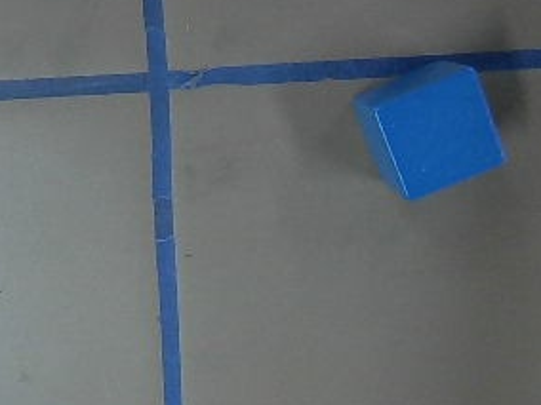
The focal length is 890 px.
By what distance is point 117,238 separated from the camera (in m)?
0.469

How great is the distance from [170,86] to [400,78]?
0.377 ft

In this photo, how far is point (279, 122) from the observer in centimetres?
46.6

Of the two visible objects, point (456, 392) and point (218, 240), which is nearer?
point (218, 240)

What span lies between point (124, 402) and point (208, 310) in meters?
0.072

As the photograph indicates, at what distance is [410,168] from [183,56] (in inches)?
4.98

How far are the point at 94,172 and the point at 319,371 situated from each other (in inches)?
6.56

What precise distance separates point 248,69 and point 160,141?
0.190 ft

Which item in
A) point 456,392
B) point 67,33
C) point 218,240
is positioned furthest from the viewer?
point 456,392

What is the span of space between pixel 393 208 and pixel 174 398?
15.9cm

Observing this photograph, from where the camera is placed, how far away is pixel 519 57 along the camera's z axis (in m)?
0.474

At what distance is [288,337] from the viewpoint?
19.35 inches

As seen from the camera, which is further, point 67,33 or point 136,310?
point 136,310

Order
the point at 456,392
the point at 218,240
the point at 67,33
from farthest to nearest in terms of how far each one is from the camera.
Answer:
the point at 456,392 > the point at 218,240 > the point at 67,33

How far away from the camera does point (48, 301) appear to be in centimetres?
47.2

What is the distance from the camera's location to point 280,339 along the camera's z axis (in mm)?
491

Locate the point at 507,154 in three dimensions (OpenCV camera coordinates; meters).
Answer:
(0.121, -0.024, 0.484)

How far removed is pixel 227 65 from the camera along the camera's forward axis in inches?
18.00

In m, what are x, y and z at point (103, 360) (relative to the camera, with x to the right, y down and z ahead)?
(-0.092, 0.088, 0.482)

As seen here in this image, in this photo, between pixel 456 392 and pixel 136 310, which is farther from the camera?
pixel 456 392

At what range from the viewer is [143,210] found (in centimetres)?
46.7

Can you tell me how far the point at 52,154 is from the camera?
45.6 centimetres

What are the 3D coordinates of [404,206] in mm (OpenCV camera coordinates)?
(70, 2, 483)
